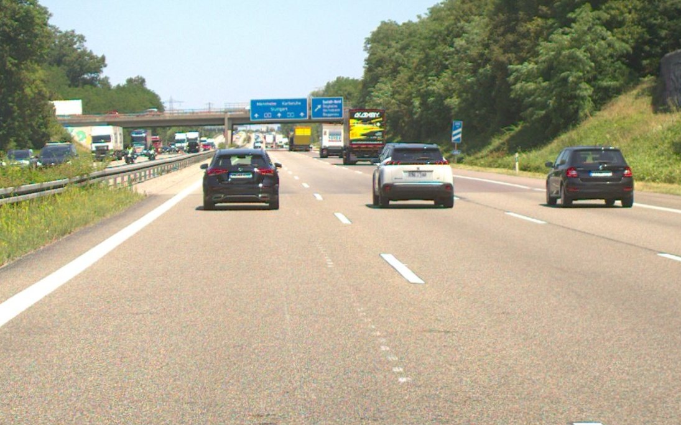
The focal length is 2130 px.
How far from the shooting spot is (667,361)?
48.9 feet

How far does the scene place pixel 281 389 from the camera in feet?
43.6

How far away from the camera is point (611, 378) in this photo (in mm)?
13848

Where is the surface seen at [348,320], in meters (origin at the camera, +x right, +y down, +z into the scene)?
(0.07, 0.92, 18.29)

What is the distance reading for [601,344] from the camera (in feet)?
53.2

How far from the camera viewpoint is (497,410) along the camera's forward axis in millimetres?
12199

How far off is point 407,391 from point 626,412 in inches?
62.6

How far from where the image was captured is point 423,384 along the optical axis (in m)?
13.5

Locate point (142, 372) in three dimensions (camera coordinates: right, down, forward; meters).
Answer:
(-1.30, 1.05, 14.04)

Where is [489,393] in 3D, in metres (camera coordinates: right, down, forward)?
(0.90, 1.09, 12.99)

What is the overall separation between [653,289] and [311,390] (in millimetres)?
9556

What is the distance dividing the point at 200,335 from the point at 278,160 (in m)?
30.9

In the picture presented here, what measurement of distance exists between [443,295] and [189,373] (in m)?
7.41

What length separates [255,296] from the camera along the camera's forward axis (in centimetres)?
2099

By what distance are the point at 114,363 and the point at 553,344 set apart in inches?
137

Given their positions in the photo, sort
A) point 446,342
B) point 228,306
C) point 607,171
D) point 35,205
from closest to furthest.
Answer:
point 446,342, point 228,306, point 35,205, point 607,171

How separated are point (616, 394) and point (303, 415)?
2.20 metres

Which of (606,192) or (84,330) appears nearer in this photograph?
(84,330)

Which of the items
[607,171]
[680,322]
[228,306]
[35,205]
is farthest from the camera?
[607,171]

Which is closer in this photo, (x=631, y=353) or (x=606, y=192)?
(x=631, y=353)

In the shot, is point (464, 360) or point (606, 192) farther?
point (606, 192)

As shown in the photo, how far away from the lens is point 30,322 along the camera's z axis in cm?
1797

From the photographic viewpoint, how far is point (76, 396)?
12.7 meters
